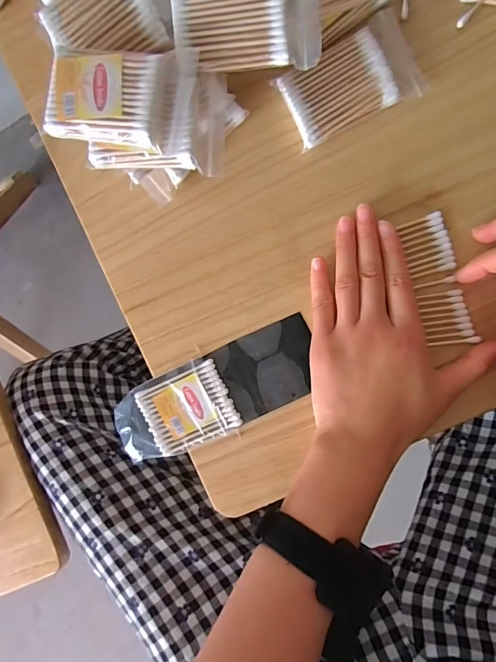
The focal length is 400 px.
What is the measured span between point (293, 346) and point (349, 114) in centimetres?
17.3

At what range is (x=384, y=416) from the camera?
266 millimetres

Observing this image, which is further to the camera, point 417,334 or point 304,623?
point 417,334

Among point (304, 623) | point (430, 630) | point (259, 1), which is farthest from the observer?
point (430, 630)

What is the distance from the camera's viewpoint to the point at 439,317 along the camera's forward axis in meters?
0.29

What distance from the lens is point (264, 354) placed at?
0.31 meters

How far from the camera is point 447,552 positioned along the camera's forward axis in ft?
1.02

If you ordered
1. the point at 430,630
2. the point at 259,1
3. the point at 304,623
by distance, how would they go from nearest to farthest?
the point at 304,623
the point at 259,1
the point at 430,630

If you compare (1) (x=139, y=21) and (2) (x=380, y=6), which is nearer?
(1) (x=139, y=21)

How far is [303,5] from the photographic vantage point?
0.25 m

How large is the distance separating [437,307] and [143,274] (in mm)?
227

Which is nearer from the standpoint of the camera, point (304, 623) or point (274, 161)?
point (304, 623)

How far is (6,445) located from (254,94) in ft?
1.17

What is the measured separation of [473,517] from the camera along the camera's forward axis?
1.058 feet

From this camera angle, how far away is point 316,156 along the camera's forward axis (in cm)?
30.0

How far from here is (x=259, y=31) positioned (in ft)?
0.81

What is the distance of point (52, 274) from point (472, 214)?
0.87 m

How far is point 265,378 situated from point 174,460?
125 mm

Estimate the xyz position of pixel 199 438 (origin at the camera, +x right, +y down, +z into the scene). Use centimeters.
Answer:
(-3.9, 8.5, 32.0)

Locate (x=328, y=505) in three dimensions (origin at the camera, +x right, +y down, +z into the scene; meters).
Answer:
(0.048, 0.105, 0.243)

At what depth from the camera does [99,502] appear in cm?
33.4

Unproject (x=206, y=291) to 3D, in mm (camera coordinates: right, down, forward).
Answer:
(-33, -31, 321)

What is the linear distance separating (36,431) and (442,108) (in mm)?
409
